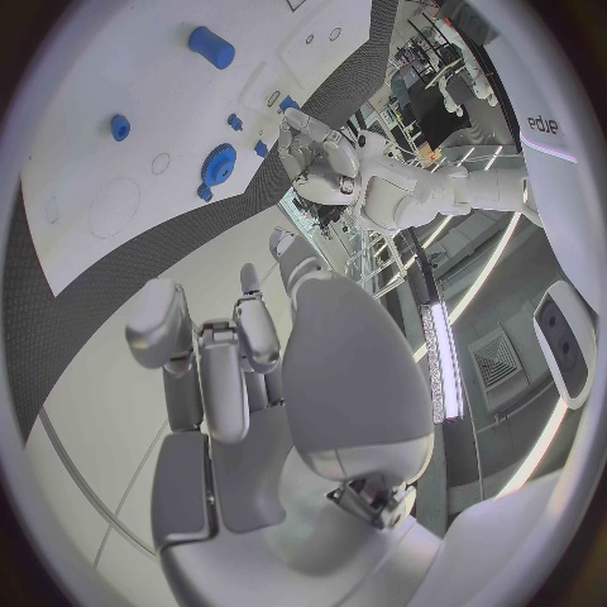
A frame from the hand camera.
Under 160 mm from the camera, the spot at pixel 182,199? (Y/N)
N
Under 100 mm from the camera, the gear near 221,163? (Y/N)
N
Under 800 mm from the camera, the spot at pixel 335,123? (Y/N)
Y
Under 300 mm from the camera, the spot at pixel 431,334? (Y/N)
N
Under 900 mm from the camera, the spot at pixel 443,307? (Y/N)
Y
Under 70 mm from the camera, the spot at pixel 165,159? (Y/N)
N
